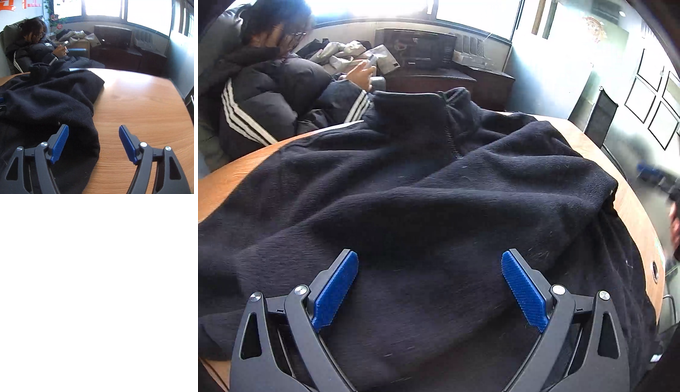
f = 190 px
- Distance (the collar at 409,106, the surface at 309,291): 195 mm
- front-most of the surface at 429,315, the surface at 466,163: The surface at 429,315
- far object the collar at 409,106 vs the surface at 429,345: The collar at 409,106
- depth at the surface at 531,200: 137 mm
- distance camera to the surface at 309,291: 62 mm
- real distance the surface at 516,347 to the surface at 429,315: 69 mm
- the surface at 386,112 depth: 189 mm
